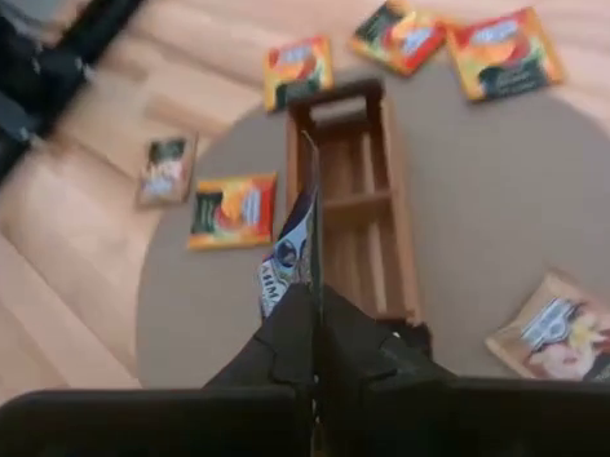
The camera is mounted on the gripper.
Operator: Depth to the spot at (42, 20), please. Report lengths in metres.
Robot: 0.590
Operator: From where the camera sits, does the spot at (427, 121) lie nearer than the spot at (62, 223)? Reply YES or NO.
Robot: YES.
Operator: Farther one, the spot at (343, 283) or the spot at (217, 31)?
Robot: spot at (217, 31)
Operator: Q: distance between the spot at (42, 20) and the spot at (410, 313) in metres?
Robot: 0.674
